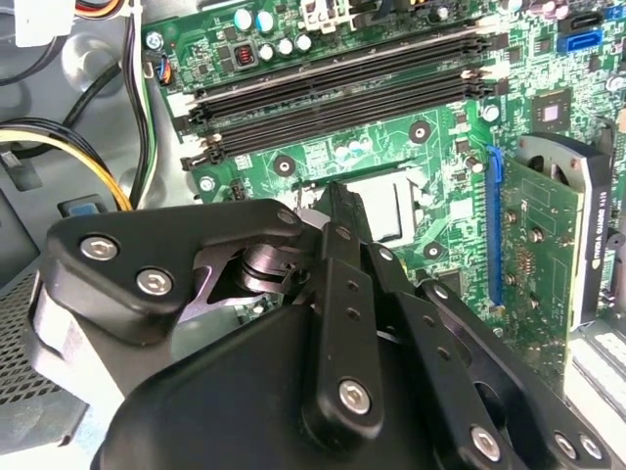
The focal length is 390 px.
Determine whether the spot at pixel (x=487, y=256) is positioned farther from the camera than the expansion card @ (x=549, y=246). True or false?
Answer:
true
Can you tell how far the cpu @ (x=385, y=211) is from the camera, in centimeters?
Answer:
Roughly 22.2cm.
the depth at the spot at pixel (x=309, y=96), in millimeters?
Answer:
The depth is 195mm.
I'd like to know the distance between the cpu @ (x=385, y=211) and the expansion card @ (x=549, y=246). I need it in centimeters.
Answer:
Around 8.3cm, point to point.
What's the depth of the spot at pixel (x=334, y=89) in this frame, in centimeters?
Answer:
Roughly 19.3cm.
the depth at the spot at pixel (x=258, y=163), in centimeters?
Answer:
Roughly 21.0cm from the viewpoint.
